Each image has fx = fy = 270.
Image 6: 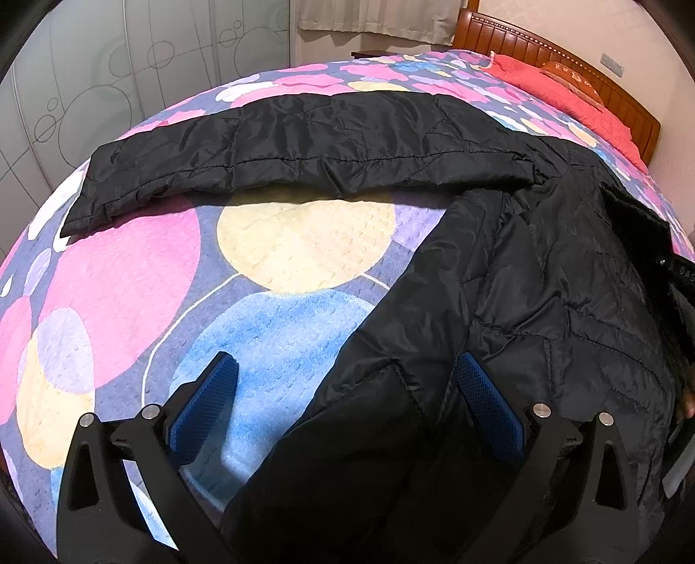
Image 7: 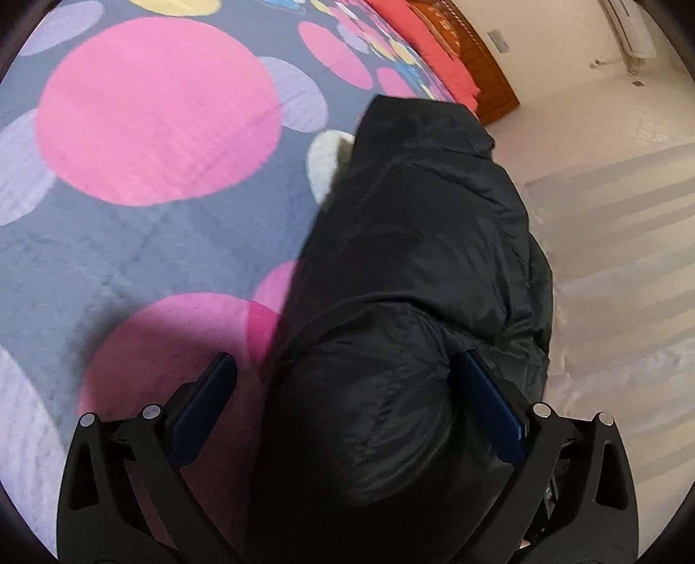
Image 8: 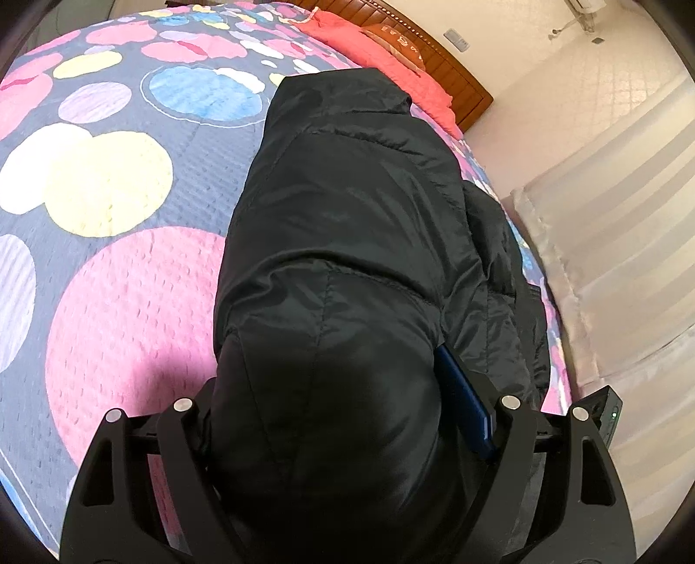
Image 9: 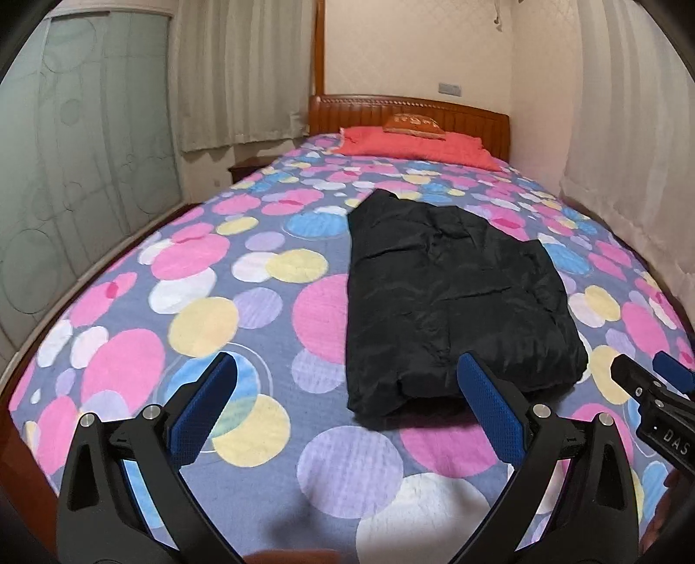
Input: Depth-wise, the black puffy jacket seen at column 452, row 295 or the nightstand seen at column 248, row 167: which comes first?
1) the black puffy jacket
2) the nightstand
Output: 1)
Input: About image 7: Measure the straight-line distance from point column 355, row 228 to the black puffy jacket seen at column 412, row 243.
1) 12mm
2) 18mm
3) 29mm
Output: 3)
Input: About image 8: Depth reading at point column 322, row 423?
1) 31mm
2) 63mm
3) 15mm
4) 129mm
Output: 2)
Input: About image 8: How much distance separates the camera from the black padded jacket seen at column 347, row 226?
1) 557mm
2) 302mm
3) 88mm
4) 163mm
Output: 3)
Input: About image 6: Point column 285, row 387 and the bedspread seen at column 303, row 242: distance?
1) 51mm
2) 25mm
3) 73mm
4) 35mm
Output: 3)
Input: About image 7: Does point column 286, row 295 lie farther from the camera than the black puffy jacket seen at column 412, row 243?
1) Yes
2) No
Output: 1)
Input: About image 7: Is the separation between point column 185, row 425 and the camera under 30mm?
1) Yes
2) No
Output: 2)
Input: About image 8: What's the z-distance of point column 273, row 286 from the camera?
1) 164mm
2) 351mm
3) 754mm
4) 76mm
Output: 4)
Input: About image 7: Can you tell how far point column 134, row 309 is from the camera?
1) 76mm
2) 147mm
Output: 1)
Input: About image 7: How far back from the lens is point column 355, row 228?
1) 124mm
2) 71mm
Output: 1)
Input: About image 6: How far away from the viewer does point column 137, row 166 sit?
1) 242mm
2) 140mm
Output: 2)
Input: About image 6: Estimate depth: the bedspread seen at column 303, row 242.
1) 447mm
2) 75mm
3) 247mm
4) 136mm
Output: 4)
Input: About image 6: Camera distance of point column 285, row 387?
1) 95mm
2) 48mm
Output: 1)
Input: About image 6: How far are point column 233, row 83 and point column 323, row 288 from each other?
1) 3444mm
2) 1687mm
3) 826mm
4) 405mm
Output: 4)
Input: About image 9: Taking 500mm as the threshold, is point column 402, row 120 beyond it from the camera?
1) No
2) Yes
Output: 2)
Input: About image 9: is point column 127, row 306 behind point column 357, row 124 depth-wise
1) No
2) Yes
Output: 1)
